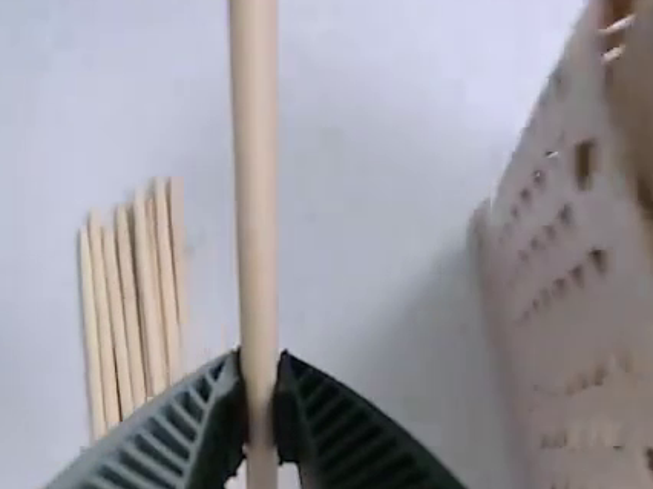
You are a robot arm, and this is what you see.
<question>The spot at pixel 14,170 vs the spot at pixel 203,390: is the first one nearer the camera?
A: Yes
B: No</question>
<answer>B: No</answer>
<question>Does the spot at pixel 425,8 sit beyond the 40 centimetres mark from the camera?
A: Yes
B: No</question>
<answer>B: No</answer>
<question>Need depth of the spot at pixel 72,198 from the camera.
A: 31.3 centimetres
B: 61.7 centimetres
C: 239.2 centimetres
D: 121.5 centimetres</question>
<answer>A: 31.3 centimetres</answer>
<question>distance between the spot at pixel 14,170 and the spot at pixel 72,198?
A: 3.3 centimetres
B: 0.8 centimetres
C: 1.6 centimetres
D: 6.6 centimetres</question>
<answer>A: 3.3 centimetres</answer>
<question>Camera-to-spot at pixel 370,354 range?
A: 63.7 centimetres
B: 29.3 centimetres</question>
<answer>B: 29.3 centimetres</answer>
